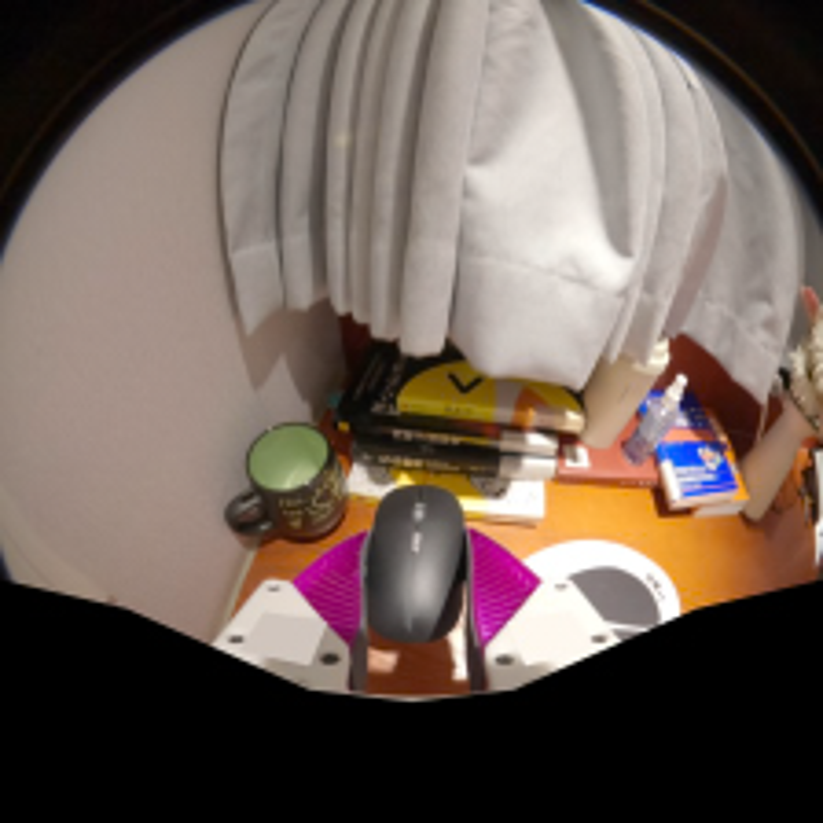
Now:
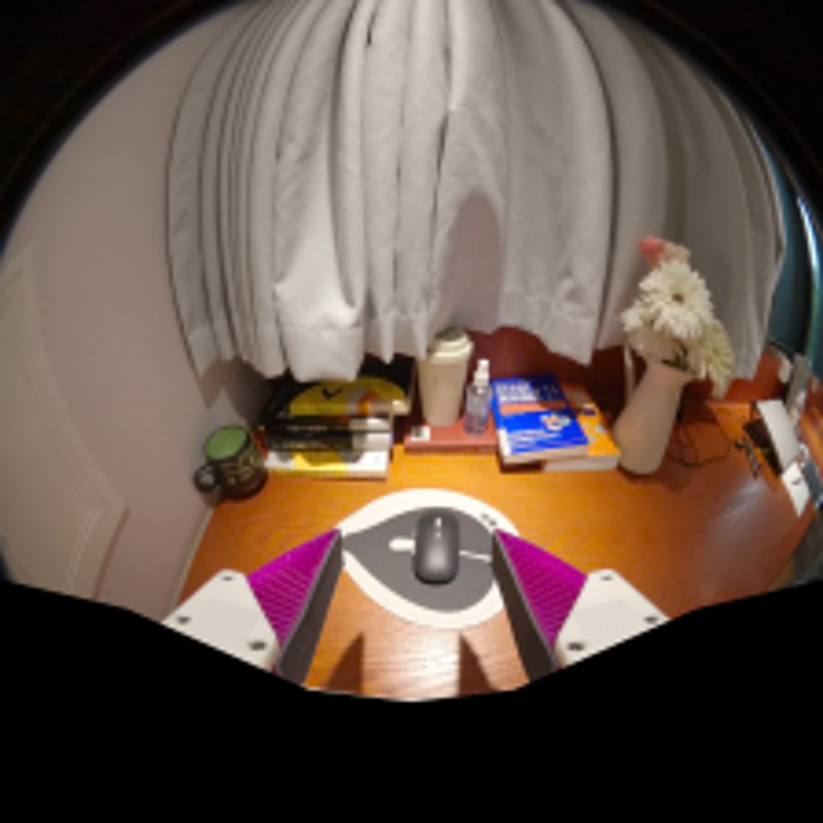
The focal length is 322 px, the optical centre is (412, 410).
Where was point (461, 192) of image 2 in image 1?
[718, 166]
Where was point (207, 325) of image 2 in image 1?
[273, 240]
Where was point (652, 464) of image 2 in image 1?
[761, 511]
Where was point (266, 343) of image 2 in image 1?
[428, 282]
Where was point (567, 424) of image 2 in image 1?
[720, 462]
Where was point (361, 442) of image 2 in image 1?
[513, 469]
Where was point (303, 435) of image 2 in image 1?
[417, 447]
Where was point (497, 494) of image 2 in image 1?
[658, 546]
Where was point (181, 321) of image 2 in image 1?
[225, 224]
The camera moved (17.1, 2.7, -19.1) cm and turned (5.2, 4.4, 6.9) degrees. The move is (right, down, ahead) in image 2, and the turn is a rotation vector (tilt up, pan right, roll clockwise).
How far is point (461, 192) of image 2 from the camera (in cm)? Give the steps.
Match in image 1: (718, 166)
Lens distortion: too large to triangulate
Depth by eye ~ 31.4 cm
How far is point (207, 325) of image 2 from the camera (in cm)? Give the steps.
Match in image 1: (273, 240)
Lens distortion: too large to triangulate
Depth by eye ~ 42.2 cm
